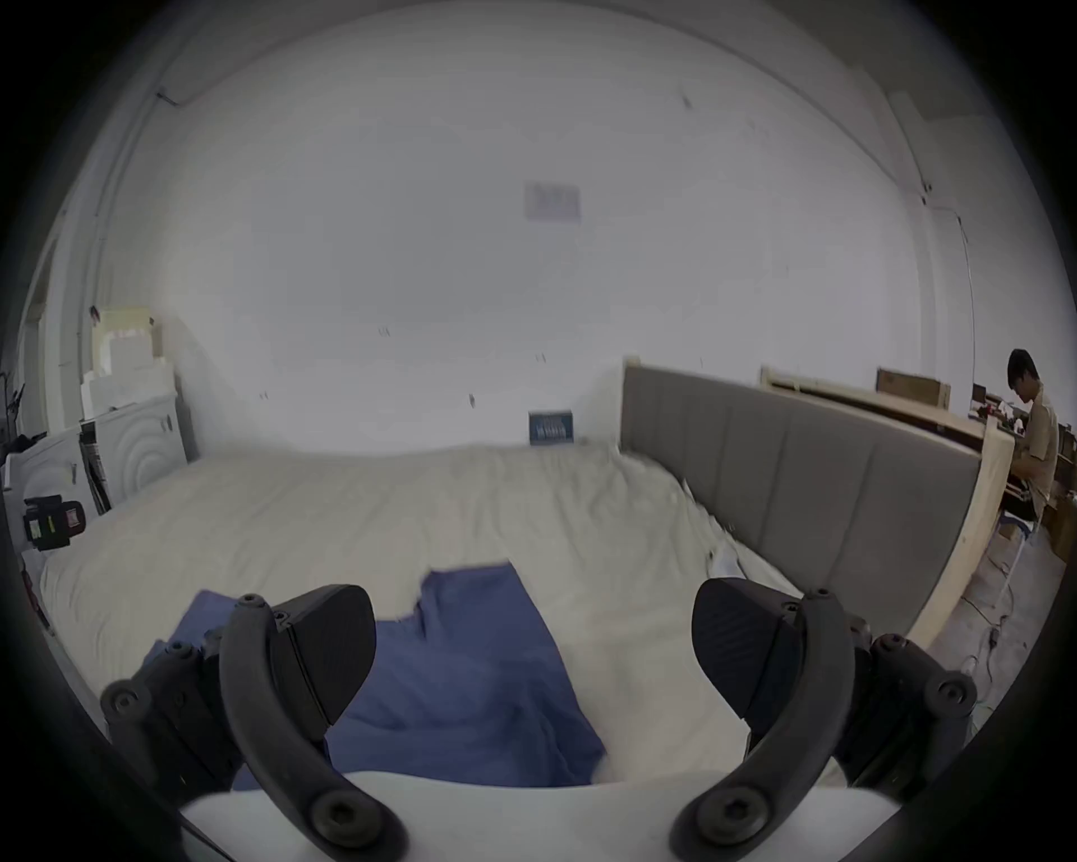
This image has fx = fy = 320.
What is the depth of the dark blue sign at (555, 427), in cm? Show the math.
Actual span ~ 18.2 cm
Edge pixels: (528, 429), (573, 427)
Span in the image = sqrt((573 - 528)**2 + (429 - 427)**2) = 45 px
Distance from the camera = focal length * actual span / span in the image = 320 * 18.2 / 45 = 129.4 cm
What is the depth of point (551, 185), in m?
1.034
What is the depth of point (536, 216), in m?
1.066
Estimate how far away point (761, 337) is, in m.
1.329
